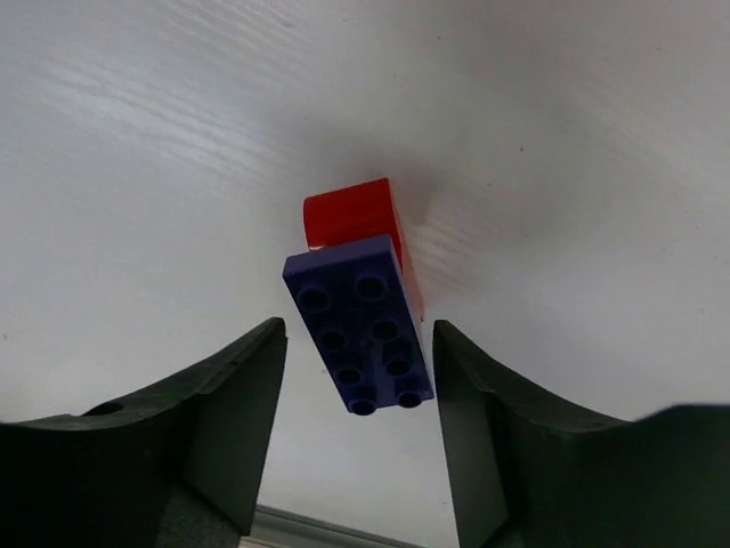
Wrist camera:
Set the gripper width for the blue brick: how wide is it?
About 29 millimeters
Could you estimate how far the blue brick is from the camera?
About 123 millimeters
